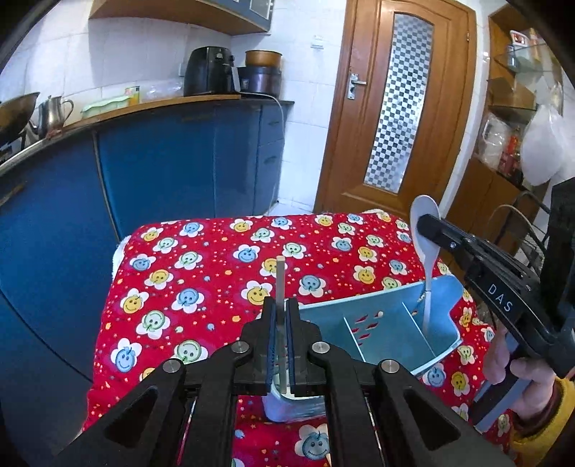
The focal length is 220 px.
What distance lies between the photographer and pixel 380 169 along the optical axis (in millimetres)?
1301

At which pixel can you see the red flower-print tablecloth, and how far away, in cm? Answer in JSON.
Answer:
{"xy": [215, 272], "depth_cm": 28.8}

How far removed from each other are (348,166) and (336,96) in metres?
0.481

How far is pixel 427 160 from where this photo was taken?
111.7 centimetres

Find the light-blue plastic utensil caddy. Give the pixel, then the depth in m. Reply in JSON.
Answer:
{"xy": [380, 326], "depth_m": 0.182}

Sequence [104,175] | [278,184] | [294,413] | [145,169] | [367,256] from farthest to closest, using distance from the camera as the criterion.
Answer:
[278,184] → [145,169] → [104,175] → [367,256] → [294,413]

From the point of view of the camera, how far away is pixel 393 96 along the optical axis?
3.258ft

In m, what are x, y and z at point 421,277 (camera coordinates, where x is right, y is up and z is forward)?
(0.234, -0.053, 0.319)

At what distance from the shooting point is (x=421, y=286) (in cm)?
16.4

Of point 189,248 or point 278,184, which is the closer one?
point 189,248

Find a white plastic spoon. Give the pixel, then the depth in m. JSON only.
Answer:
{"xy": [426, 250], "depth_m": 0.161}

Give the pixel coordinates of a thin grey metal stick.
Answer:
(281, 283)

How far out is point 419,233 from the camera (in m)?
0.159

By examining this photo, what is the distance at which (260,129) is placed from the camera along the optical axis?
104.9 cm

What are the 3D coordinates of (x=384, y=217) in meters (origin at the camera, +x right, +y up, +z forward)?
(0.231, 0.064, 0.465)

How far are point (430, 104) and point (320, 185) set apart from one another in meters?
0.974

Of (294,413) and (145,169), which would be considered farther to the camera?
(145,169)

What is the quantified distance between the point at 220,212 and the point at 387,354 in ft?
3.073

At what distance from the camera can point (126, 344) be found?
17.9 cm

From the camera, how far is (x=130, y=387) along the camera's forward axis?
0.489 feet

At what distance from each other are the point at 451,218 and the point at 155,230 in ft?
4.852
